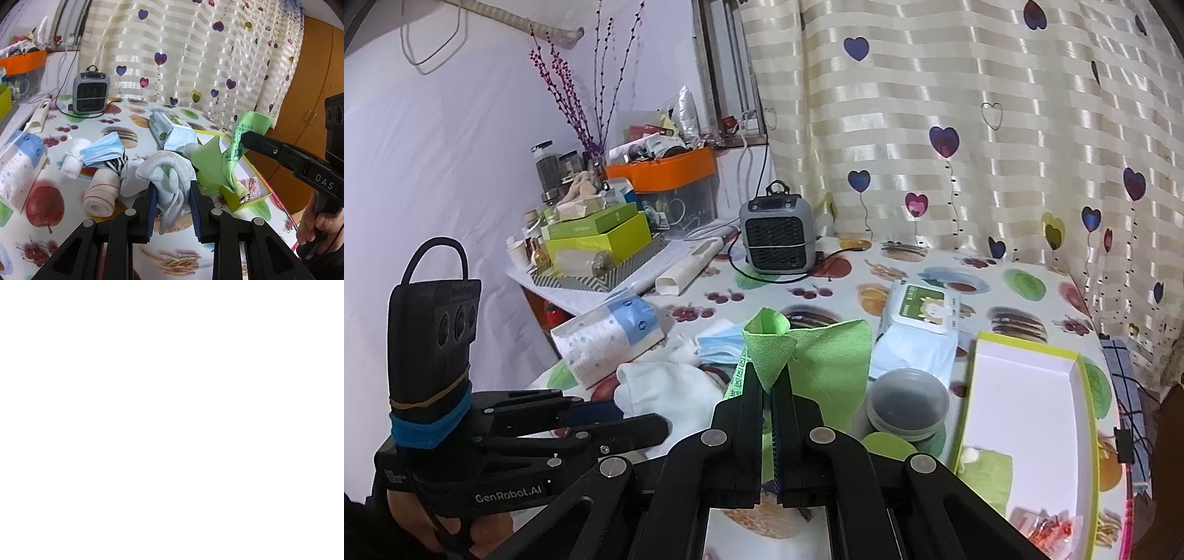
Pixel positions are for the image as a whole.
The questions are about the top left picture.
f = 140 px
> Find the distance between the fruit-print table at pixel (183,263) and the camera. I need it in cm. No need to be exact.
15 cm from the camera.
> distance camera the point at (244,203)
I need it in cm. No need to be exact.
I'd estimate 25 cm.
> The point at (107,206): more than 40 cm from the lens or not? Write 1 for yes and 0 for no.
0
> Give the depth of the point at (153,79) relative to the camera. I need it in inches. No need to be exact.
Around 25 in.
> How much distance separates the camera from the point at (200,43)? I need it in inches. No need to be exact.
Estimated at 22 in.
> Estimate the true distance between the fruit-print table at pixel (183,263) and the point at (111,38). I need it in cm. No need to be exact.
Around 72 cm.
